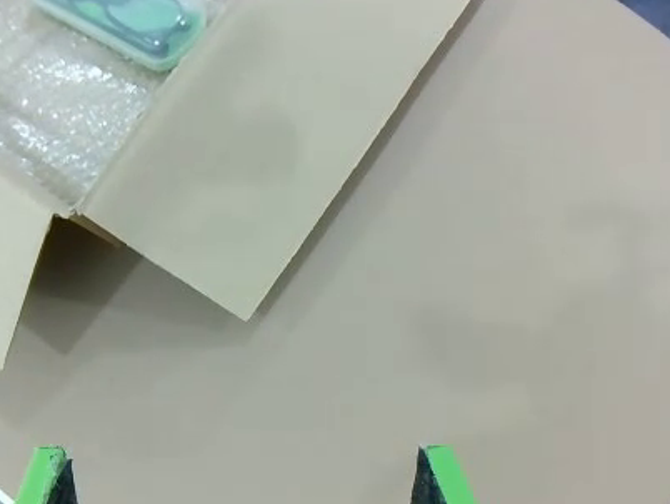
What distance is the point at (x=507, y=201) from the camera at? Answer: about 417mm
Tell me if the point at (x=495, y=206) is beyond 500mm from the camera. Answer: no
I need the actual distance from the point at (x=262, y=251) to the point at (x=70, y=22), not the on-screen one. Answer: about 244mm
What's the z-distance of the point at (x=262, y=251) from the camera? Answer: about 373mm
